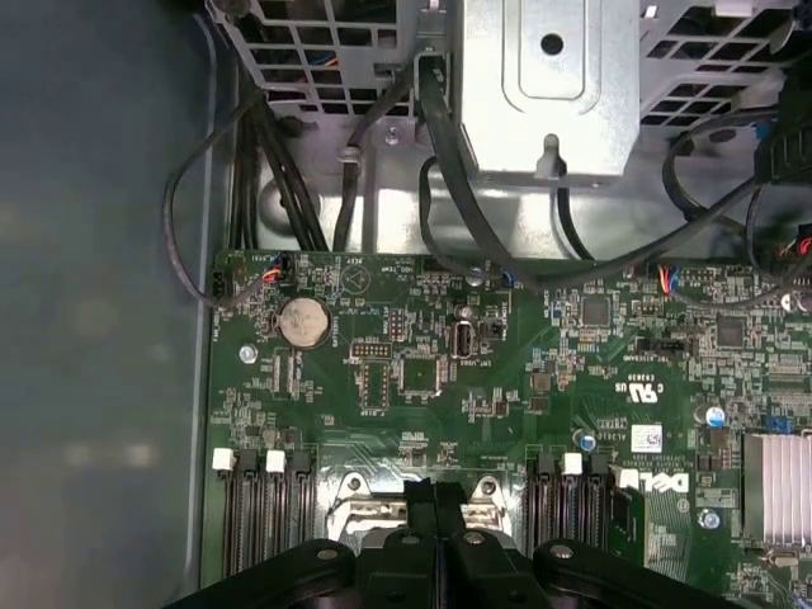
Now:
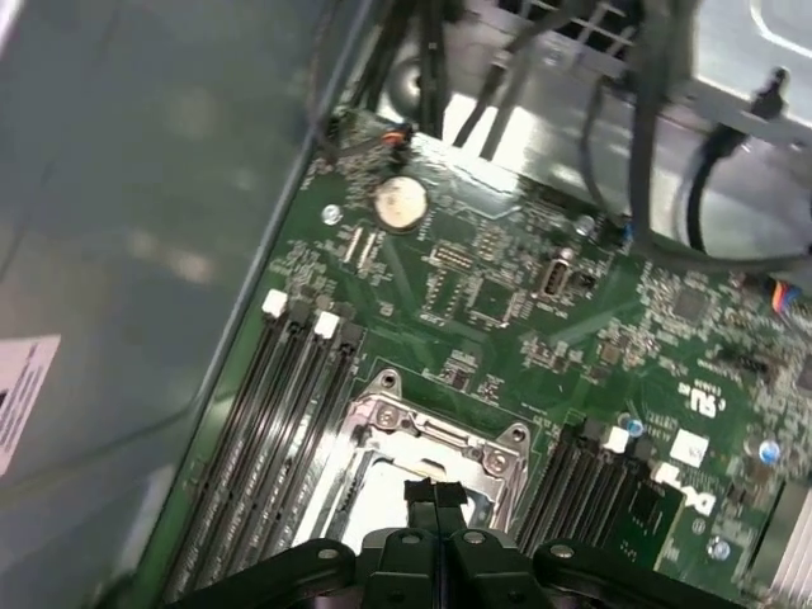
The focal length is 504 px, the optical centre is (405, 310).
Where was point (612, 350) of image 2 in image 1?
[543, 378]
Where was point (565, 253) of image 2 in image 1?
[463, 312]
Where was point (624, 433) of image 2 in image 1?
[577, 456]
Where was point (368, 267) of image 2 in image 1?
[298, 388]
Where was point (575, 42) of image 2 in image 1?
[406, 117]
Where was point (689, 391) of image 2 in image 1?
[626, 387]
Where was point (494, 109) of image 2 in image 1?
[361, 198]
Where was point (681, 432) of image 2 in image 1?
[634, 426]
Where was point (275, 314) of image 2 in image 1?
[227, 467]
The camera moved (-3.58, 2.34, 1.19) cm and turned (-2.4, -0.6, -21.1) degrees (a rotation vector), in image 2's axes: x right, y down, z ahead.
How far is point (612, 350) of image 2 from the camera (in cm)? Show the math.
Same point in image 1: (543, 378)
Lens distortion: small
Corrected for the turn = (543, 378) rotated by (2.4, 0.6, 21.1) degrees = (518, 403)
Parallax in x = 518 - 612 = -94 px
Pixels from centre = 518 - 405 = 113 px
Depth = (focal length × move right - pixels from centre × move ahead) / parallax = (504 × (-3.58) - 113 × 1.19) / (-94) = (-1804.32 - 134.47) / (-94) = -1938.79 / (-94) = 20.6 cm
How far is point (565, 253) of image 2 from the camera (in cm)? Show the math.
Same point in image 1: (463, 312)
Lens distortion: small
Corrected for the turn = (463, 312) rotated by (2.4, 0.6, 21.1) degrees = (467, 313)
Parallax in x = 467 - 565 = -98 px
Pixels from centre = 467 - 405 = 62 px
Depth = (focal length × move right - pixels from centre × move ahead) / parallax = (504 × (-3.58) - 62 × 1.19) / (-98) = (-1804.32 - 73.78) / (-98) = -1878.1 / (-98) = 19.2 cm
